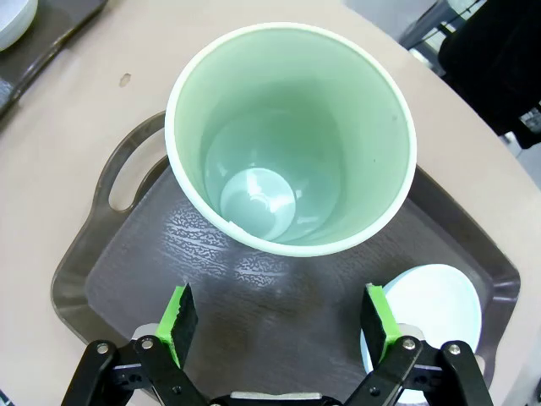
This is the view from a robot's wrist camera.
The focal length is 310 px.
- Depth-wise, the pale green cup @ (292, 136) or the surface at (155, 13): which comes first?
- The pale green cup @ (292, 136)
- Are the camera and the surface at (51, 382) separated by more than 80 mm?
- Yes
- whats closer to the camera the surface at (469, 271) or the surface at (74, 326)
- The surface at (74, 326)
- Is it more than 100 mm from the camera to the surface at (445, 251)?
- Yes
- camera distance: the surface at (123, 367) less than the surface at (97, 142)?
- Yes
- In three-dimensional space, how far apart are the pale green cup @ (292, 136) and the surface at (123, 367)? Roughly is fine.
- 149 mm
